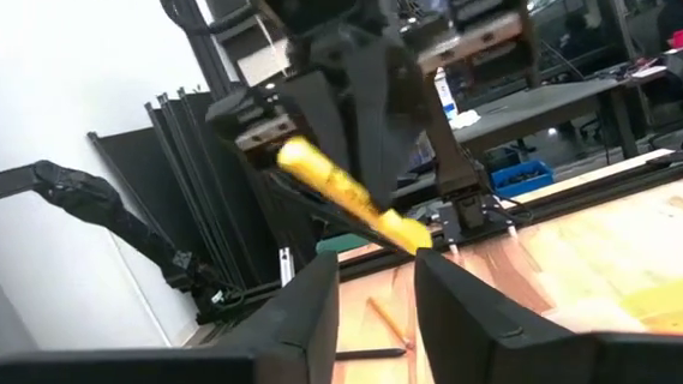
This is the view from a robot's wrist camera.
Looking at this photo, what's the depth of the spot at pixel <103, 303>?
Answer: about 3.18 m
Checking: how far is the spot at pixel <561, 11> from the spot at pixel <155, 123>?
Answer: about 3.58 m
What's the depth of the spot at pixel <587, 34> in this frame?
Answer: about 3.35 m
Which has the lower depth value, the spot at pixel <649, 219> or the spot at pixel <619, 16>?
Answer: the spot at pixel <649, 219>
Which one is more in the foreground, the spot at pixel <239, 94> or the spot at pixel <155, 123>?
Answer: the spot at pixel <239, 94>
